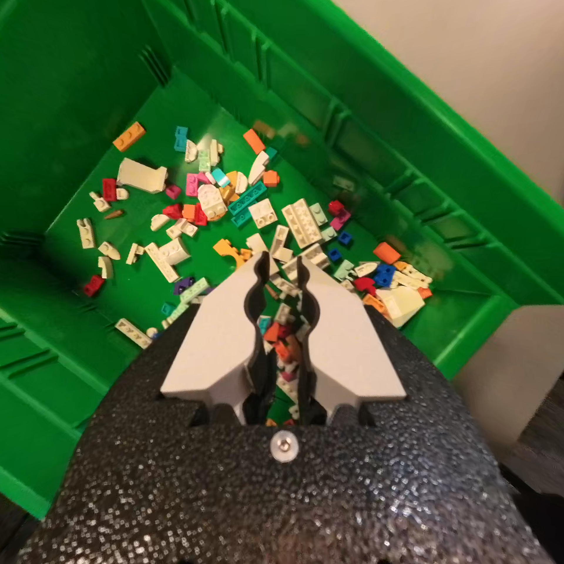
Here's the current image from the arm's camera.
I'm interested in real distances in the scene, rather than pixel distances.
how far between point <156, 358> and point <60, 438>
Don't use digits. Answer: Eighty-eight millimetres
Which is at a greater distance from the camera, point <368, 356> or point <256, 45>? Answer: Point <256, 45>
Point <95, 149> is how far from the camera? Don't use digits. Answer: One hundred seventy-one millimetres
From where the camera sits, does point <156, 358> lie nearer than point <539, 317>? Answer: Yes
